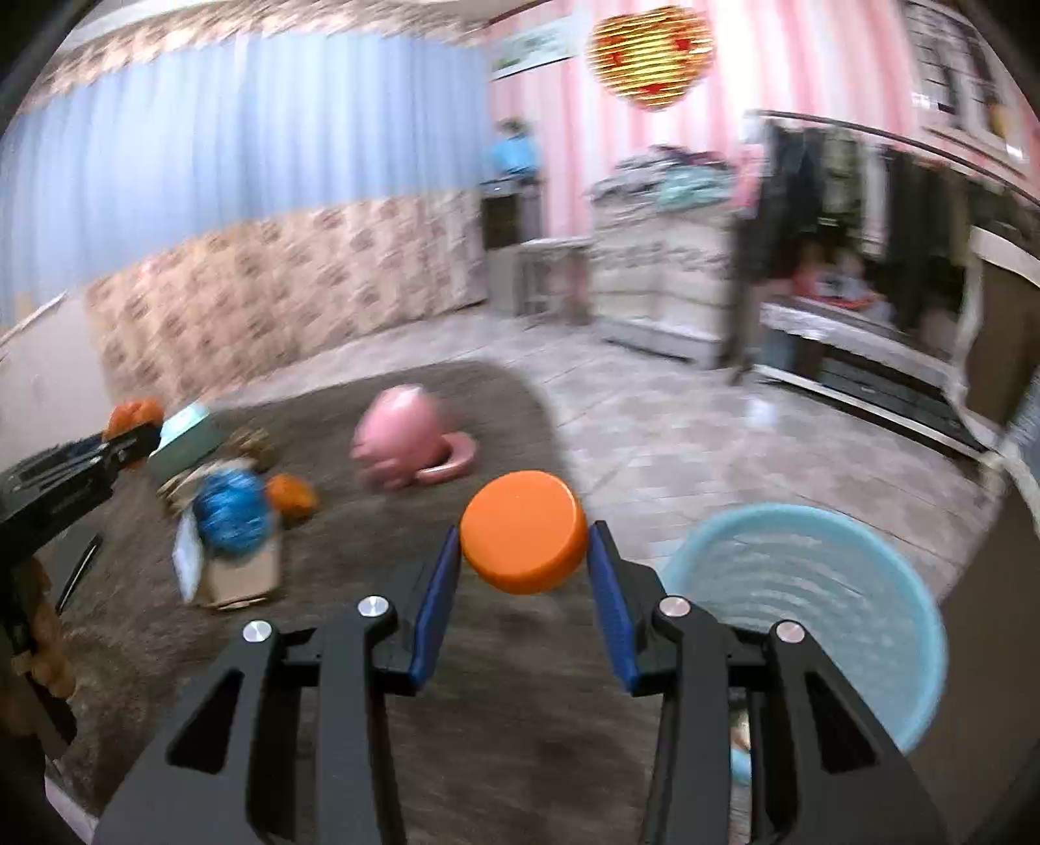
The Euclidean distance from the round orange lid @ x=521, y=529 to the light blue basket @ x=760, y=564 measures 12.5in.
The round orange lid @ x=521, y=529 has a width of 1.5in.
Given the round orange lid @ x=521, y=529 and the light blue basket @ x=760, y=564, the farther one from the lens is the light blue basket.
